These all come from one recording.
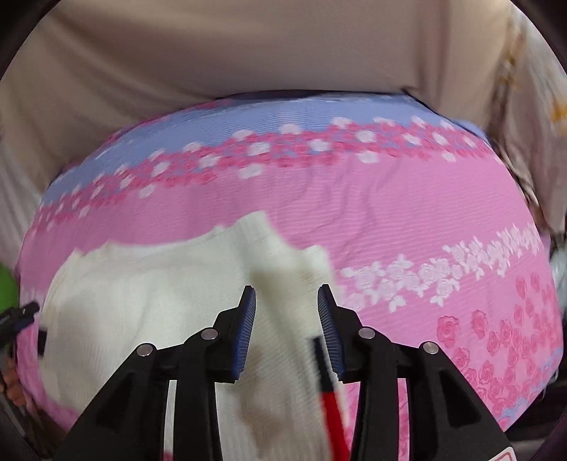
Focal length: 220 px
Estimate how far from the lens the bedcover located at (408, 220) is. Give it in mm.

278 millimeters

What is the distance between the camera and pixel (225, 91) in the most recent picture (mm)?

475 millimeters

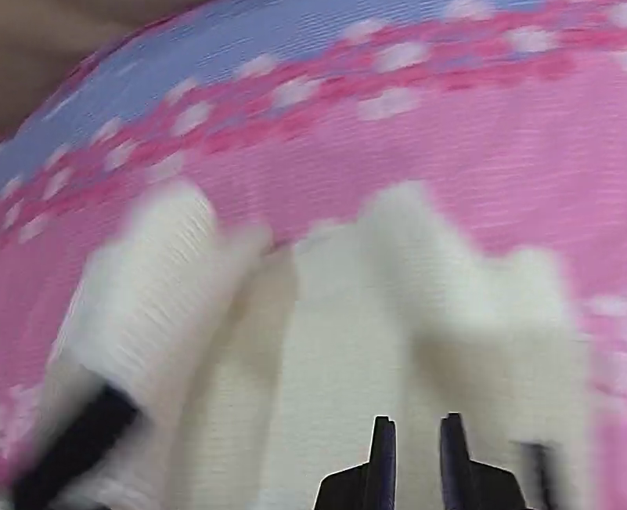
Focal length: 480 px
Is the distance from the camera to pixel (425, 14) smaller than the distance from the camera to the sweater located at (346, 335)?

no

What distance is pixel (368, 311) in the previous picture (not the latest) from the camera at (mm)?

221 millimeters

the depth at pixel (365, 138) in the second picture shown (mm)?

338 millimeters

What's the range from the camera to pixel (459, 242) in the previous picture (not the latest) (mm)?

253 millimeters

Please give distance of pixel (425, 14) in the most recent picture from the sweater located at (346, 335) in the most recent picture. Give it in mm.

326 millimeters

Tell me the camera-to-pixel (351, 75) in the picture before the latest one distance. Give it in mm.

394 millimeters

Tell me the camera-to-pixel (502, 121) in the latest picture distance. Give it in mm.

299 millimeters

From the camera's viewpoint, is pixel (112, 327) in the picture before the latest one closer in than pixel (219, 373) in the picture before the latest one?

no

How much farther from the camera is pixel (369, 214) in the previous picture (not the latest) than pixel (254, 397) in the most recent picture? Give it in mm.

74 millimeters

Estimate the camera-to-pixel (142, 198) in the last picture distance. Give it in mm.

412 millimeters

